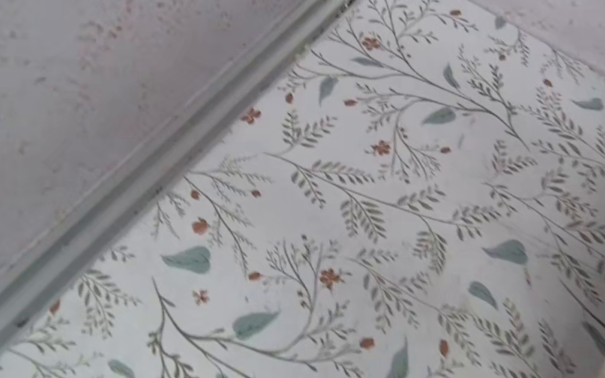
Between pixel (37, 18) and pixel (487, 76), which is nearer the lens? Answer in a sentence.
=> Pixel (37, 18) is closest.
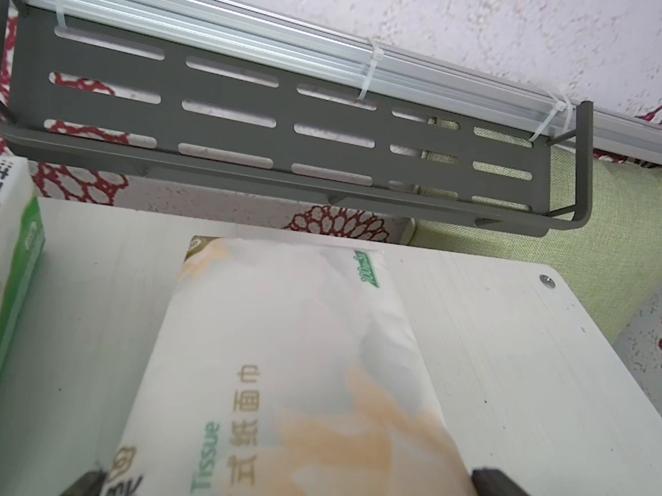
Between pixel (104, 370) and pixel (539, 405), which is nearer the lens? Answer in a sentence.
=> Pixel (104, 370) is closest.
